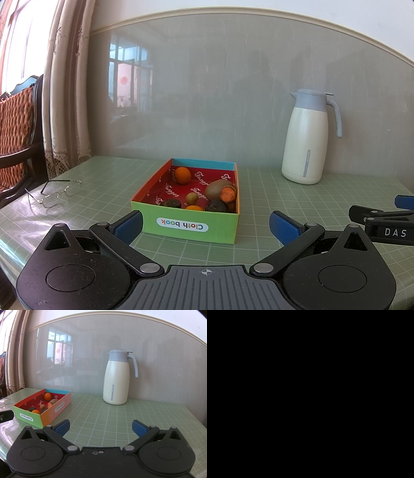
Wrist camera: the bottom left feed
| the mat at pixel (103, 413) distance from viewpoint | 15.3 inches. |
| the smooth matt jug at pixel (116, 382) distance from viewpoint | 16.9 inches. |
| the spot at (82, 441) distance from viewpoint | 9.5 inches. |
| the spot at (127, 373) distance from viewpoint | 16.8 inches. |
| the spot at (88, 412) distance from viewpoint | 15.3 inches. |
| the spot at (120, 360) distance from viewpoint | 15.9 inches. |
